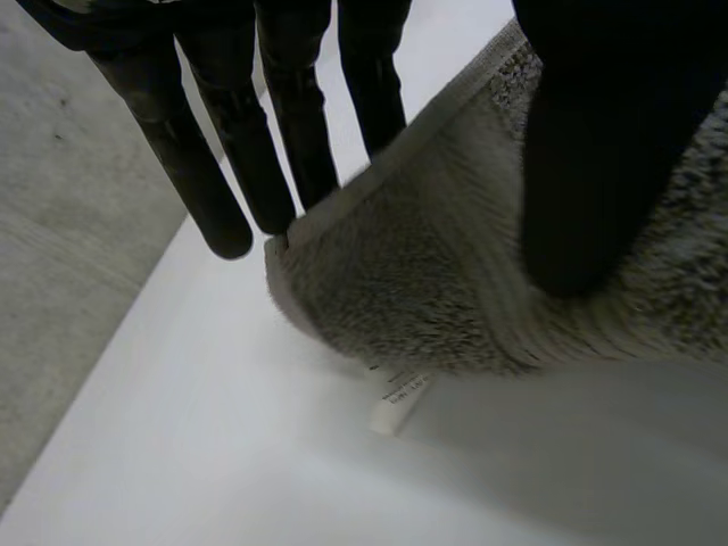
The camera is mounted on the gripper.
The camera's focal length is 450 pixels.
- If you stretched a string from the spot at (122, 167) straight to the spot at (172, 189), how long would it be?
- 2.3 inches.
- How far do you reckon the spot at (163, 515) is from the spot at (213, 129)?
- 19.3 inches.
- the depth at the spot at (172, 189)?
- 21.4 inches.
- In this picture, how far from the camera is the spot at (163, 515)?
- 8.2 inches.
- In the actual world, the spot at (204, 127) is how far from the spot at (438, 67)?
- 15.8 inches.
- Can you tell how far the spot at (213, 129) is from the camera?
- 22.8 inches.
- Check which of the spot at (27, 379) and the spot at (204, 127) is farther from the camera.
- The spot at (204, 127).
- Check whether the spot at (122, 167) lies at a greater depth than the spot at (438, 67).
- Yep.
